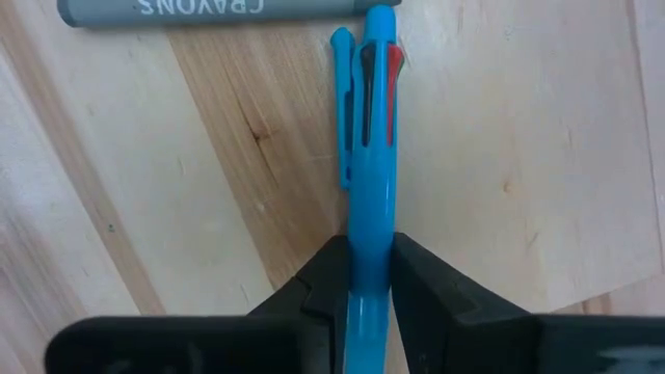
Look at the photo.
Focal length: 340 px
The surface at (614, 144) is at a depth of 110 mm.
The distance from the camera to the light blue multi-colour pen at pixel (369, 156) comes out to 91 mm.
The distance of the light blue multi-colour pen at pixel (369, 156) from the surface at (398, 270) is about 31 mm.
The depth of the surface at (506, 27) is 100 mm.
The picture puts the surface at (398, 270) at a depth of 86 mm.
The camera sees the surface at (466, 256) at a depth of 114 mm.
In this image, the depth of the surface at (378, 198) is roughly 91 mm.
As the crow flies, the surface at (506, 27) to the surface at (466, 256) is 73 mm.
